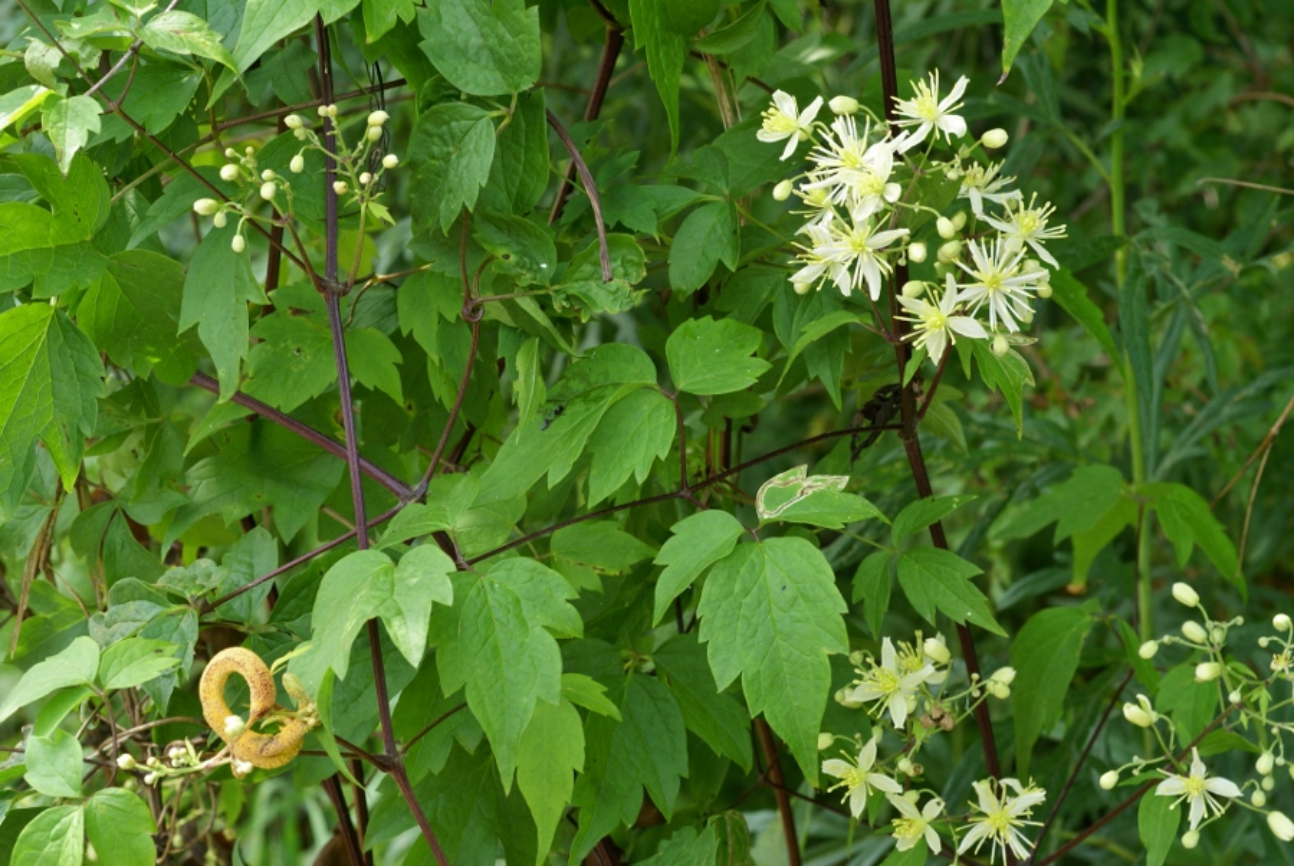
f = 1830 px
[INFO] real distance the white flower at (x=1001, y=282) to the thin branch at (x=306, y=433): 6.3 inches
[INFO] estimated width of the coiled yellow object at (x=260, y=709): 0.7 inches
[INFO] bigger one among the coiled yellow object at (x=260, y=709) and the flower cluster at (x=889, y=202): The flower cluster
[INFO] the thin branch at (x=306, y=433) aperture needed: 0.1 inches
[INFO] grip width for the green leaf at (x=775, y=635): 1.1 inches
